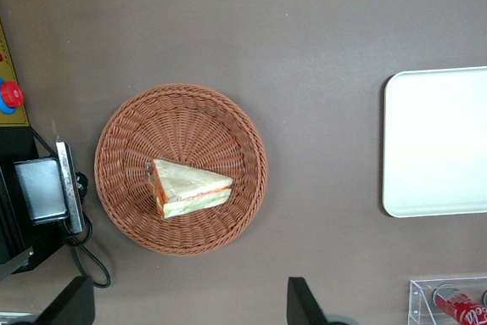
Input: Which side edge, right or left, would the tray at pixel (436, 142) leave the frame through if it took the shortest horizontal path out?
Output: right
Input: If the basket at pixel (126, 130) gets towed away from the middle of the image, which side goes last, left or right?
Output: right
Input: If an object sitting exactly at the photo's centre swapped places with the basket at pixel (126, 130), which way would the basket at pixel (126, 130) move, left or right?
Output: right
